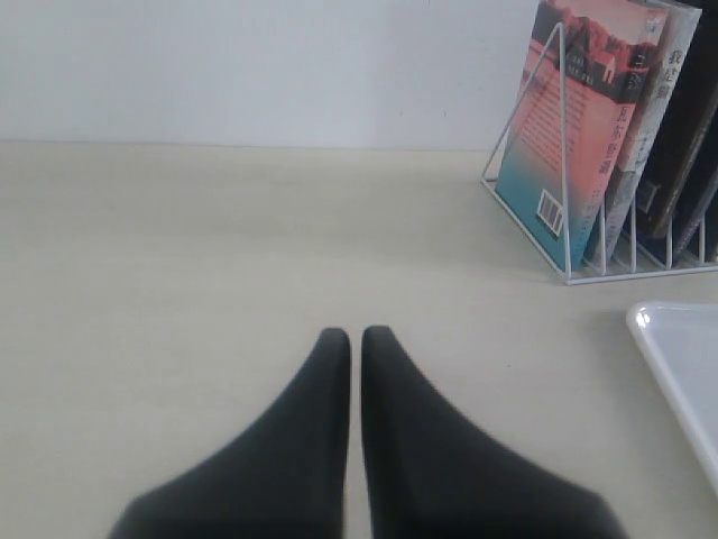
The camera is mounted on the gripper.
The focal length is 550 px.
The depth at pixel (266, 216) is 54.7 centimetres.
Between pixel (506, 411) and pixel (696, 219), the one more in the foreground is pixel (506, 411).
In camera coordinates, pixel (494, 316) has a depth of 43.2 centimetres.
The depth at pixel (701, 229) is 48.9 centimetres.
